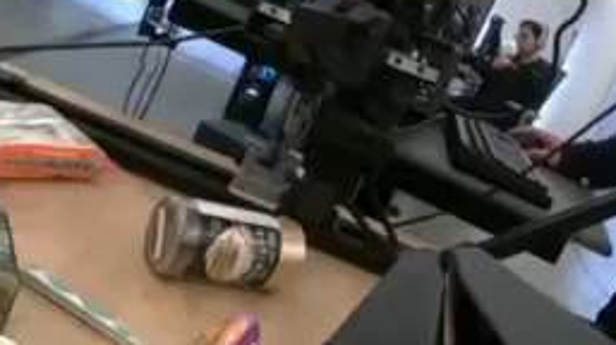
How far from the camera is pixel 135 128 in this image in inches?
33.46

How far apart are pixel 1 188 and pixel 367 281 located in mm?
333

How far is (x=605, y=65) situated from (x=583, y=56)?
0.14 meters

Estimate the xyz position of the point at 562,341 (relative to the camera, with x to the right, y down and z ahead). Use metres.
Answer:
(0.025, 0.016, 0.074)

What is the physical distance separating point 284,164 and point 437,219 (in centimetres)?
26.4

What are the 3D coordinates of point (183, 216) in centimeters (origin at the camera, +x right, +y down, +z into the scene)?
(-8.8, 3.1, 56.9)

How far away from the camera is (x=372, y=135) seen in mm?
757

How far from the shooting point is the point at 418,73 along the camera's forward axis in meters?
0.62

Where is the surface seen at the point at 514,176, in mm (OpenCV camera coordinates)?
(291, 5, 1073)

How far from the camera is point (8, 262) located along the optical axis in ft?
1.42

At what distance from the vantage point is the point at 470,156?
42.65 inches

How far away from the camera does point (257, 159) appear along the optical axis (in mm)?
879

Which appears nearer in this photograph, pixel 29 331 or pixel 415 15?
pixel 29 331

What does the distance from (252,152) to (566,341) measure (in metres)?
0.83

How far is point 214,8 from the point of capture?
3.813 feet

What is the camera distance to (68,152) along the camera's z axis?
0.67 metres

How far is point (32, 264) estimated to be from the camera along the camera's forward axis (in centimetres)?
52.3

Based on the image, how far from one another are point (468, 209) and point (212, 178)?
0.42 m

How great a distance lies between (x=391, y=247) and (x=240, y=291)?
0.23 metres
